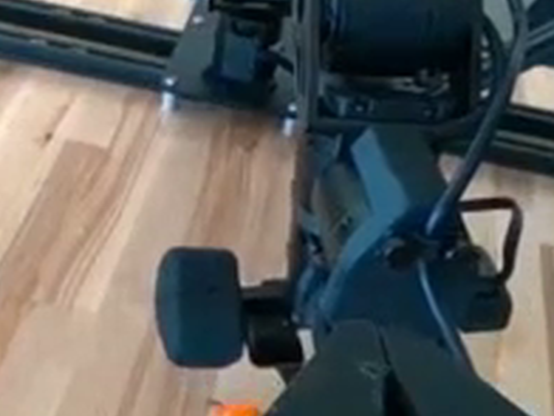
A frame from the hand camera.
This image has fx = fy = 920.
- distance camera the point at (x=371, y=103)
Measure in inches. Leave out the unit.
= 15.0
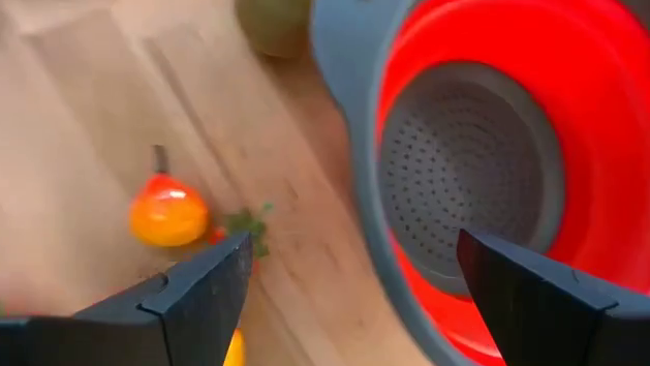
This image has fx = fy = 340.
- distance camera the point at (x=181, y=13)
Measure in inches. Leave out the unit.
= 6.7
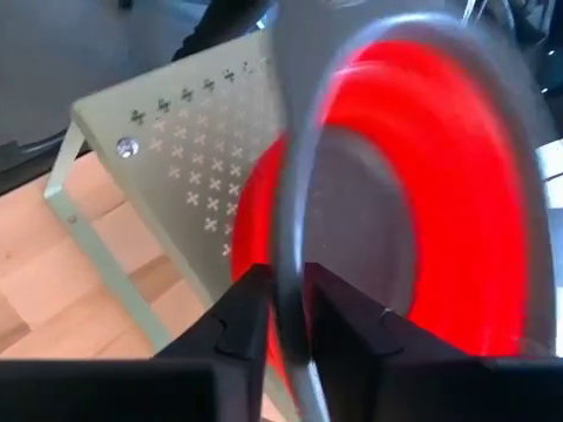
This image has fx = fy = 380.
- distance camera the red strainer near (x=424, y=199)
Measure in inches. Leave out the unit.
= 8.3
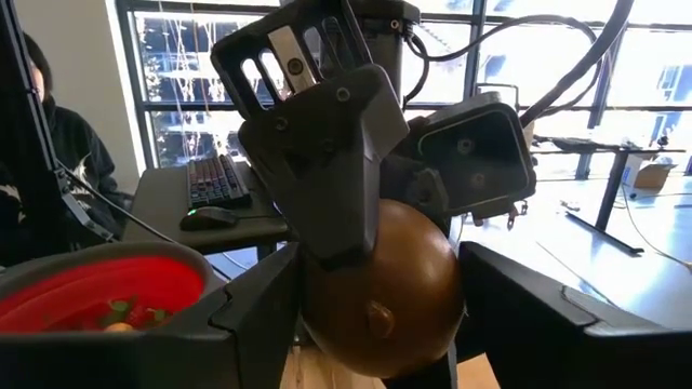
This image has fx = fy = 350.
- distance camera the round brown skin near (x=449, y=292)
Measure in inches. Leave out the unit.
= 3.5
